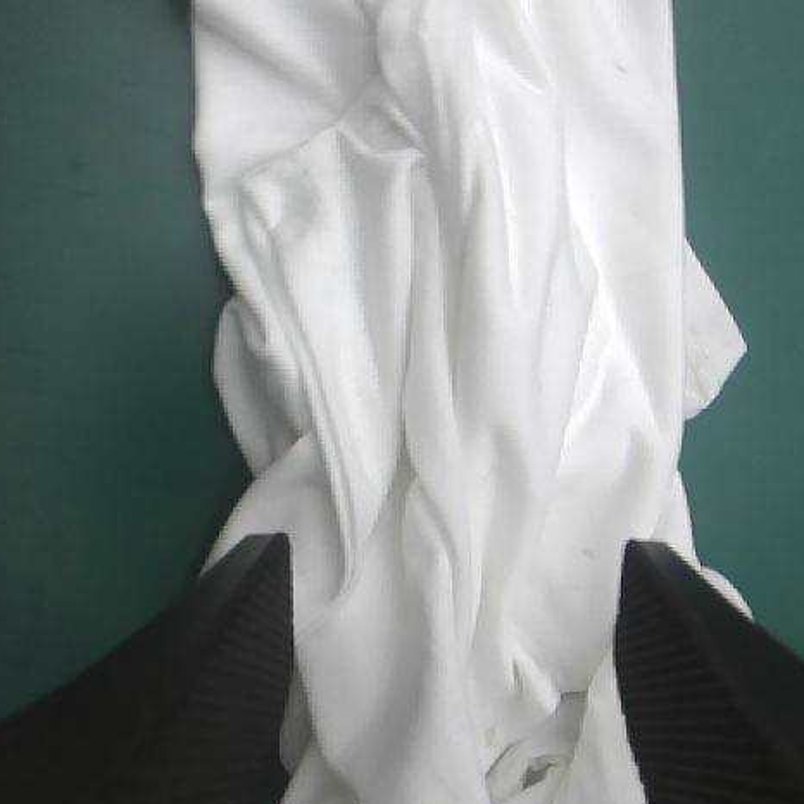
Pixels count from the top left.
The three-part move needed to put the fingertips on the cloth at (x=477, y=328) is 7 millimetres to the right, 1 millimetre up and 123 millimetres forward.
